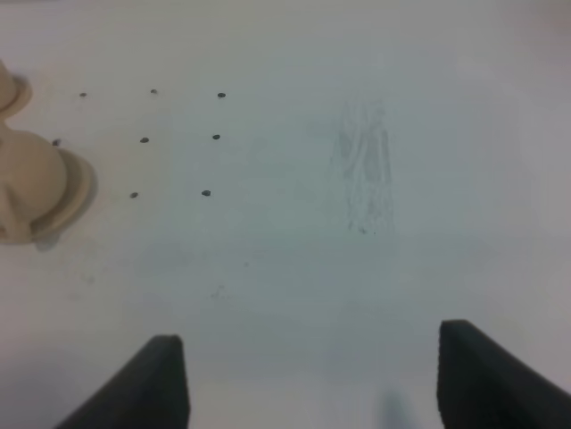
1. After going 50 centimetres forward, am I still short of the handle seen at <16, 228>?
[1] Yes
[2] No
[2]
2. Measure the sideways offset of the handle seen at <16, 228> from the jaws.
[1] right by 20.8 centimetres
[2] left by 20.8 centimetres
[2]
